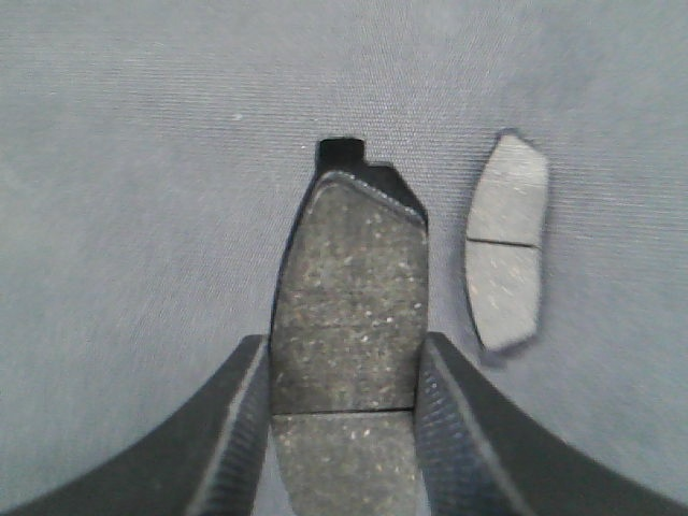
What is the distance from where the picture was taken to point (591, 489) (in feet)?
0.21

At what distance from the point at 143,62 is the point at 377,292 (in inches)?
10.28

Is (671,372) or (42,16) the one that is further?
(42,16)

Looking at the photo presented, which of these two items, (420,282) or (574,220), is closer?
(420,282)

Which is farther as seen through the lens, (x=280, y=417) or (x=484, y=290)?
(x=484, y=290)

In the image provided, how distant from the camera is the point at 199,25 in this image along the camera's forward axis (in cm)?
31.4

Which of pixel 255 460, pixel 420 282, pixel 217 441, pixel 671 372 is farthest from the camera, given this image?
pixel 671 372

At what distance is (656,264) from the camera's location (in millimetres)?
242

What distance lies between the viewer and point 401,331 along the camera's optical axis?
0.12 meters

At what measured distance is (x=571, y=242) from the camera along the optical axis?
25.0cm

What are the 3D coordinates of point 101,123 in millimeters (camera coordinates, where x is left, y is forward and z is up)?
(140, 312, 69)

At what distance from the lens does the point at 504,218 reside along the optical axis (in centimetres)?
24.6

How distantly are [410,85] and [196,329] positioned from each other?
171 millimetres

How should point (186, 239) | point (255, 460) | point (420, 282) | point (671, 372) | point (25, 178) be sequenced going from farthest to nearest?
point (25, 178), point (186, 239), point (671, 372), point (420, 282), point (255, 460)

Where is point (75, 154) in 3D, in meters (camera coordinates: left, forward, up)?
(0.155, 0.311, 0.051)

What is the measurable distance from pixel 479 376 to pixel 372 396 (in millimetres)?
28

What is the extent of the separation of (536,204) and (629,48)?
98 millimetres

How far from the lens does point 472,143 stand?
0.885 feet

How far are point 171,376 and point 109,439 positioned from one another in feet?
0.15

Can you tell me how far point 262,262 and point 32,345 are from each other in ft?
0.45

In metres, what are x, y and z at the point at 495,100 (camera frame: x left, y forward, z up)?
(-0.078, 0.272, 0.072)

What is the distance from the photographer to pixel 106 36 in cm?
32.4

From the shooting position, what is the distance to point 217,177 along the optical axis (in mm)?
292
